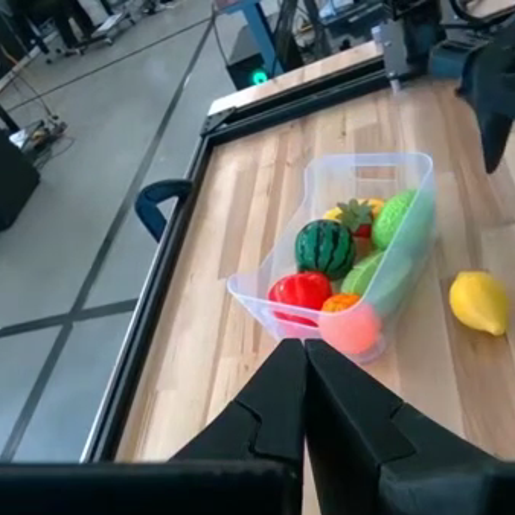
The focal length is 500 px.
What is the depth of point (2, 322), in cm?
221.3
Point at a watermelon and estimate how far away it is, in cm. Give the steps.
Position in the image: (325, 241)
Edge pixels: (296, 239), (354, 257)
Span in pixels = sqrt((354 - 296)^2 + (257 - 239)^2) = 61 px
Physical span ≈ 5.7 cm
Depth = focal length * physical span / span in pixels = 500 * 5.7 / 61 = 46.7 cm
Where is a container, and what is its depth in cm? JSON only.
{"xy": [339, 326], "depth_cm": 38.6}
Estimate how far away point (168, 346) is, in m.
0.539
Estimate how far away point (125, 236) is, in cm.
227.3
